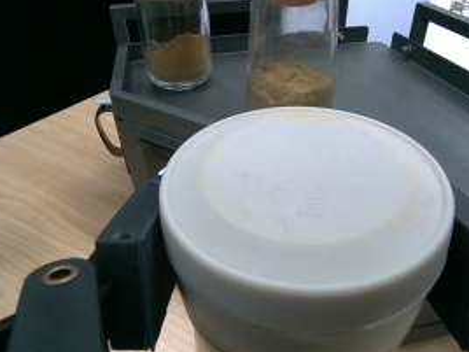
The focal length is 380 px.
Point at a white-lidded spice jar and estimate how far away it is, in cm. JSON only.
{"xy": [307, 230], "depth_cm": 6.6}
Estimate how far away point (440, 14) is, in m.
0.34
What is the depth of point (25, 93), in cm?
115.9
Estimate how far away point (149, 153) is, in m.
0.27
